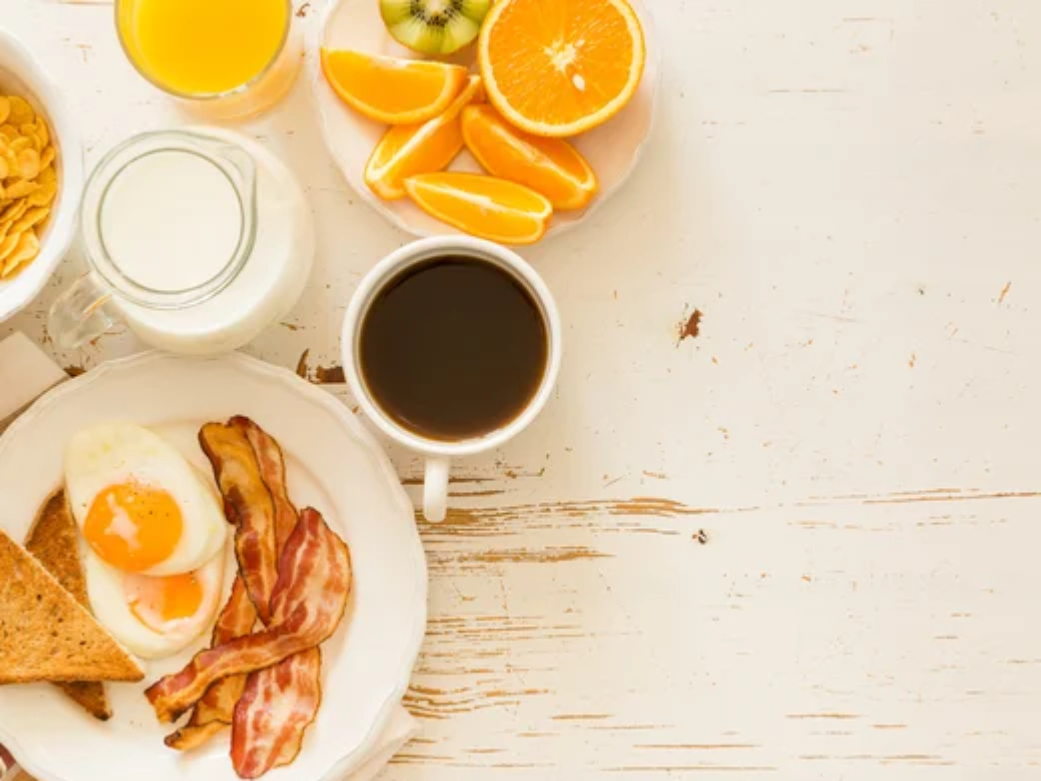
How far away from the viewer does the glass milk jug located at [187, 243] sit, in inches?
28.6 inches
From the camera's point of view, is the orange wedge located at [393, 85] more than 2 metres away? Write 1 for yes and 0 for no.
0
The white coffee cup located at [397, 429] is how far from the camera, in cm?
74.0 centimetres
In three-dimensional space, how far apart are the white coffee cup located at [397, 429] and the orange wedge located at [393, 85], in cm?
14.8 centimetres
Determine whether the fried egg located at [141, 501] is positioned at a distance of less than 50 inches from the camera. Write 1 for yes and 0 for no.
1
